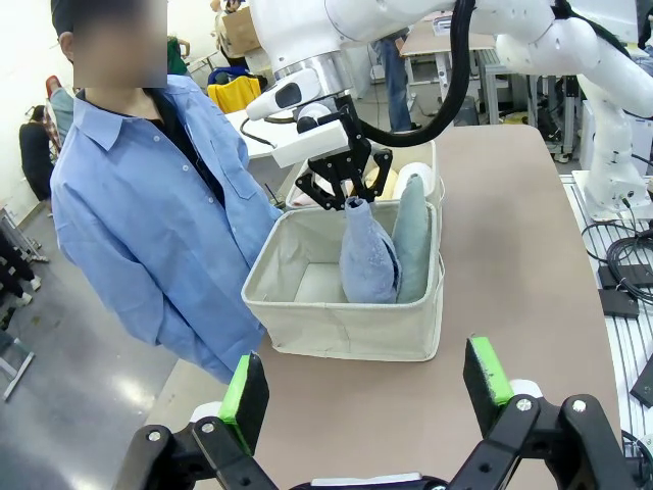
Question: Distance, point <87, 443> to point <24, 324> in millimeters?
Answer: 1788

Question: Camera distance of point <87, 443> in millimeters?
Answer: 1542

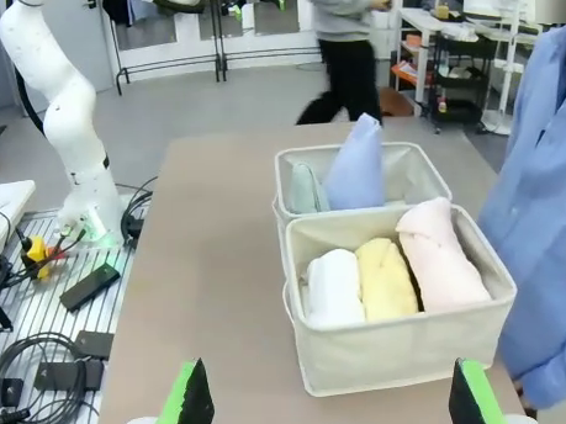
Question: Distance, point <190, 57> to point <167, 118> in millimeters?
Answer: 1189

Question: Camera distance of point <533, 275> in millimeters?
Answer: 644

